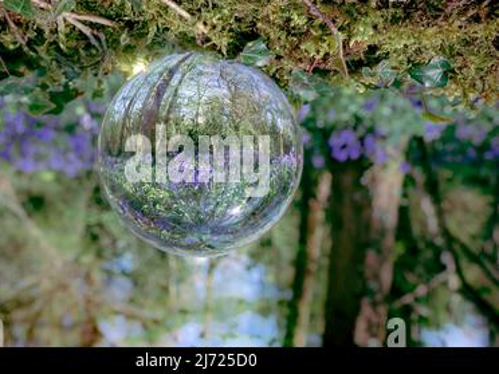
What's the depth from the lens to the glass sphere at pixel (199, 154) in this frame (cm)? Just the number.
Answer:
45.6
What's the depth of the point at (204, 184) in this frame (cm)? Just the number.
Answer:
45.9
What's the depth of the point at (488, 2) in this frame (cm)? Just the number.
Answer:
45.9
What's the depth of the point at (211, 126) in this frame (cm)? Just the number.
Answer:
45.4
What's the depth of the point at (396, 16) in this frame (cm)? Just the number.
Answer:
46.2
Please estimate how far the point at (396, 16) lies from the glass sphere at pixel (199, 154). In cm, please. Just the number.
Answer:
10.1
